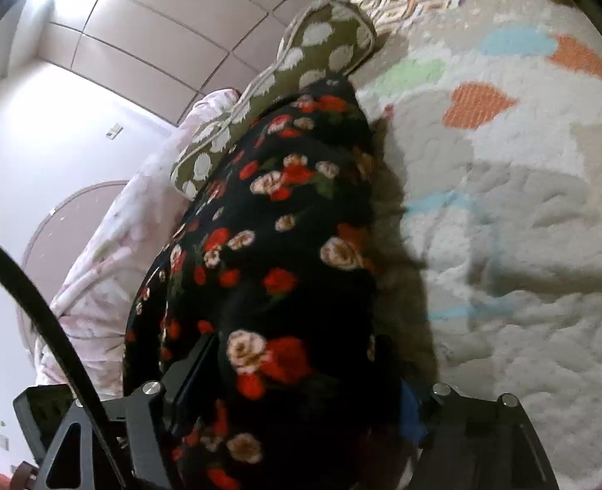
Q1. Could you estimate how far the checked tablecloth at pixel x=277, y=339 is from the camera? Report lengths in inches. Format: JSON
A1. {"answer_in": null}

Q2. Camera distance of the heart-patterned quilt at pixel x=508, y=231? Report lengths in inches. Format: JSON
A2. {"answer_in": 3.7}

